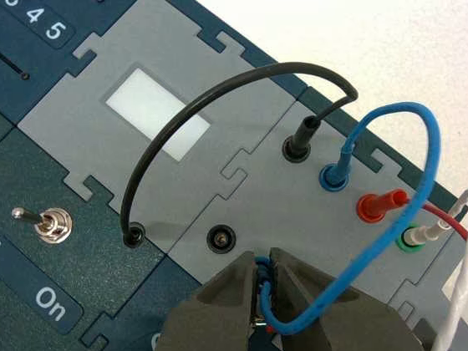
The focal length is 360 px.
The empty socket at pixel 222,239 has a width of 1.4 cm.
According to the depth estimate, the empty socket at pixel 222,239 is 16.5 cm from the camera.
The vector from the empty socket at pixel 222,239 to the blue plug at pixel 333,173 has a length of 5.9 cm.
